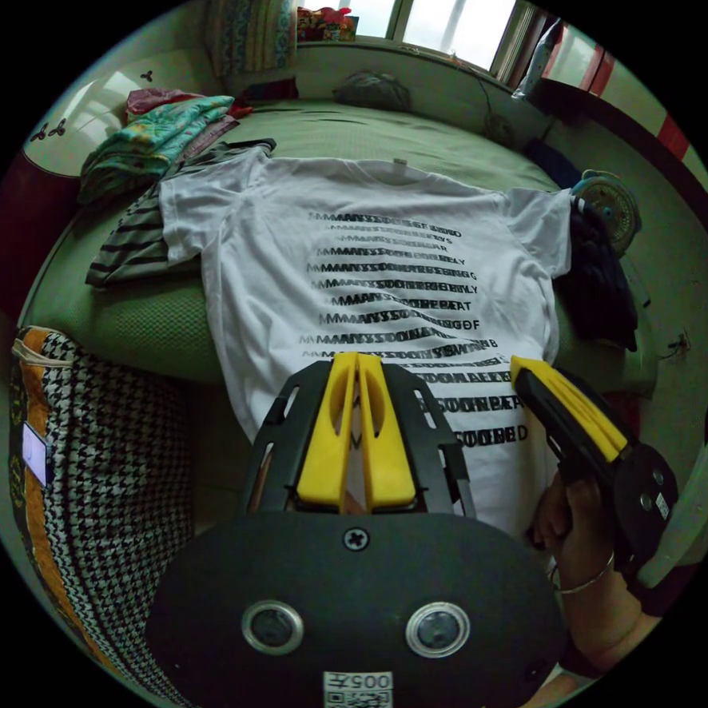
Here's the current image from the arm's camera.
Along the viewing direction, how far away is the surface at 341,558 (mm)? 40mm
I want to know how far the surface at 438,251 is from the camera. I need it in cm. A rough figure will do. 34cm
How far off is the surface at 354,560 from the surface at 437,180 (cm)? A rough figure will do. 60cm
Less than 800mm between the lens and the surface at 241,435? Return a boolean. true
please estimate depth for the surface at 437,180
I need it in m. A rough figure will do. 0.40m
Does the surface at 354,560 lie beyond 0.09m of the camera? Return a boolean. false
